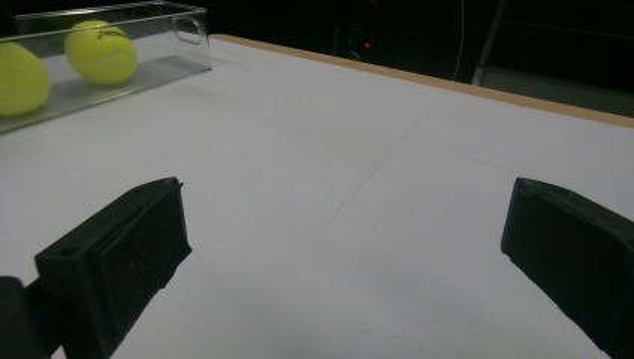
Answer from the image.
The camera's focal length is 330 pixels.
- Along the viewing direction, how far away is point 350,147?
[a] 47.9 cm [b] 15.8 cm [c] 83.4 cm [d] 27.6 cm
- d
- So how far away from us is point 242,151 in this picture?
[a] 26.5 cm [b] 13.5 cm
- a
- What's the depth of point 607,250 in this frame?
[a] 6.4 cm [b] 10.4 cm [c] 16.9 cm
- a
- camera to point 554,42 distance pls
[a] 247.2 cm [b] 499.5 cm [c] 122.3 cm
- c
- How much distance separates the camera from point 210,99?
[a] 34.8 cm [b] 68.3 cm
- a
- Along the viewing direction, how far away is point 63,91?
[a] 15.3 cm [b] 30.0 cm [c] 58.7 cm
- b
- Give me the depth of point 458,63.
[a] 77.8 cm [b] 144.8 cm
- b
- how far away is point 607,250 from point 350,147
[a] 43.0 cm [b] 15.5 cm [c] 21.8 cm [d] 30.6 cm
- c
